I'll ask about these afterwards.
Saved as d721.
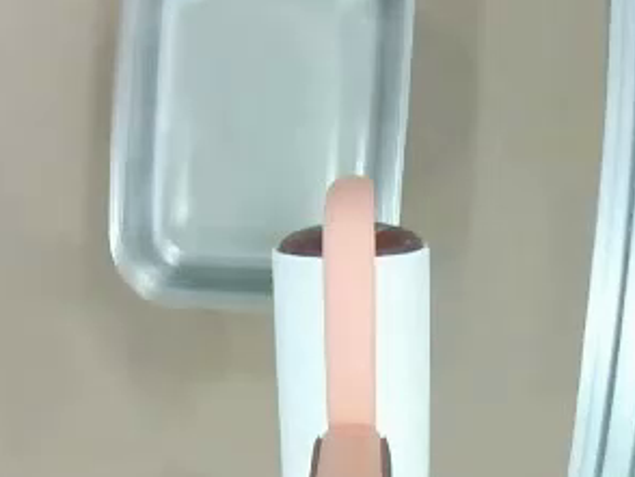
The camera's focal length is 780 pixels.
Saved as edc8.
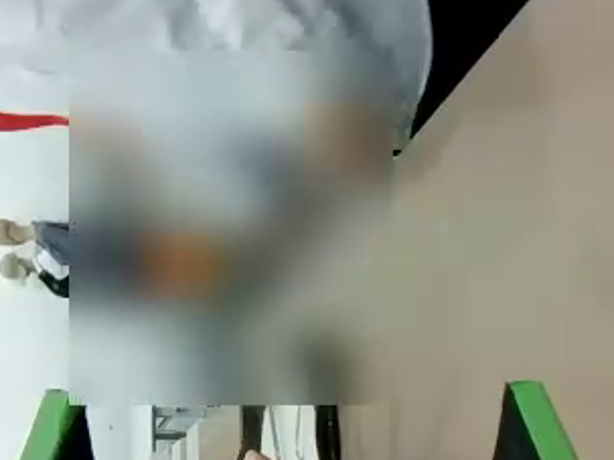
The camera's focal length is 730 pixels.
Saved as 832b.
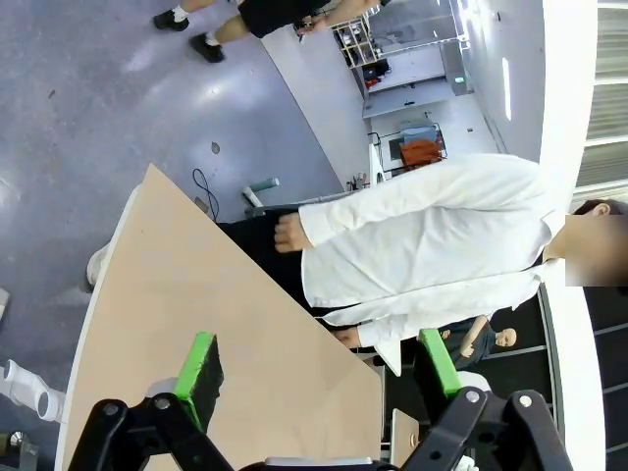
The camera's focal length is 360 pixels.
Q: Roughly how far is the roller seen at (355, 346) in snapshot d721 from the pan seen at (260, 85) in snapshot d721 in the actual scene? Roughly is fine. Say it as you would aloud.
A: Twenty-one centimetres.
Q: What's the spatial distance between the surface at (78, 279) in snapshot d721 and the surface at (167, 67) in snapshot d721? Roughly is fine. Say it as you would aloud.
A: Twelve centimetres.
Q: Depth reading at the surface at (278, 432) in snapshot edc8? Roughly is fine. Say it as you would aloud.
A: One hundred six centimetres.
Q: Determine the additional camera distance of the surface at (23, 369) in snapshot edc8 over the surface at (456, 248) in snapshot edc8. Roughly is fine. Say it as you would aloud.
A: Four hundred fifteen centimetres.
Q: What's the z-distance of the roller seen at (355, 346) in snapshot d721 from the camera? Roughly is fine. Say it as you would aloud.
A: Seventeen centimetres.
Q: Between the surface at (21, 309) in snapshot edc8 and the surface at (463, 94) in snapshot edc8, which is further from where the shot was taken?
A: The surface at (21, 309) in snapshot edc8.
